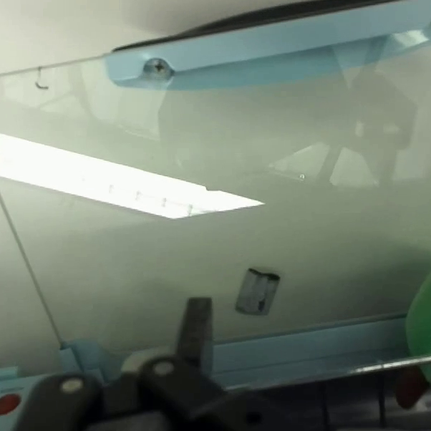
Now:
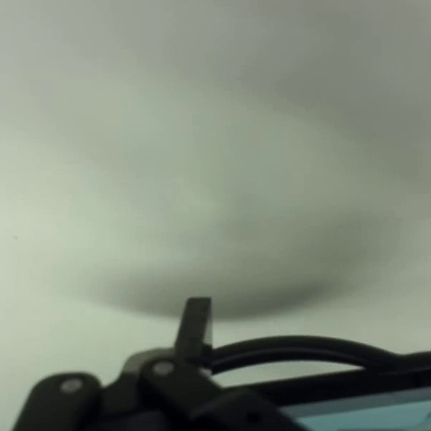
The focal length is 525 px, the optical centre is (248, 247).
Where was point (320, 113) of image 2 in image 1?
out of view
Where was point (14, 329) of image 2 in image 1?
[58, 30]
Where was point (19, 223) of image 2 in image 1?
out of view
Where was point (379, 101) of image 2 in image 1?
out of view
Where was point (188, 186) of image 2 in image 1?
out of view
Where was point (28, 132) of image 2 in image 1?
out of view
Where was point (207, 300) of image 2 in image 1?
on the gripper
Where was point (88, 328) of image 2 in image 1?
[131, 30]
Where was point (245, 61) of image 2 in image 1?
out of view
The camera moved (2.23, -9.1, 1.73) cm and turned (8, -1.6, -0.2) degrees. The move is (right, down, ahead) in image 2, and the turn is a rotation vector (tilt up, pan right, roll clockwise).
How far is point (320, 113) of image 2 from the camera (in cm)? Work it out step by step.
Match in image 1: out of view, so can't triangulate
Depth ~ 18.0 cm
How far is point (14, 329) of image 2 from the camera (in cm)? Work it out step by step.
Match in image 1: (58, 30)
Lens distortion: small
Without the rotation = (58, 30) rotated by (-8, 1.6, 0.2) degrees = (83, 113)
Shift in y = 113 - 329 = -216 px
Pixels from centre = 113 - 247 = -134 px
Depth = (focal length * move down - pixels from centre * move ahead) / shift = (525 * (-9.1) - (-134) * 1.73) / (-216) = (-4777.5 - (-231.82)) / (-216) = -4545.68 / (-216) = 21.0 cm
